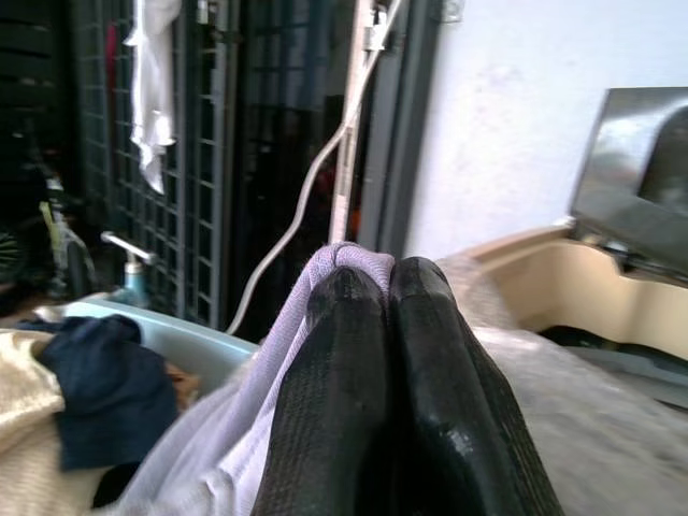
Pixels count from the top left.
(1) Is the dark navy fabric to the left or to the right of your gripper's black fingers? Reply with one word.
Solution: Left
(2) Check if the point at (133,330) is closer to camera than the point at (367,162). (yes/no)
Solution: Yes
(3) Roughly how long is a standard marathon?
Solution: A standard marathon is about 42.2 kilometres long.
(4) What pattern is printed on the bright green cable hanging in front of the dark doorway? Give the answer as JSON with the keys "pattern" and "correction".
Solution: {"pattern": null, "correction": "The cable is white, not bright green, and no printed pattern is visible on it."}
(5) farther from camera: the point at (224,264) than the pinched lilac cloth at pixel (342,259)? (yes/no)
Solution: Yes
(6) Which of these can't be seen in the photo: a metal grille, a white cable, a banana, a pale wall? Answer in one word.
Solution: Banana
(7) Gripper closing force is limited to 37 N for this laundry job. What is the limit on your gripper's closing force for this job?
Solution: 37 N
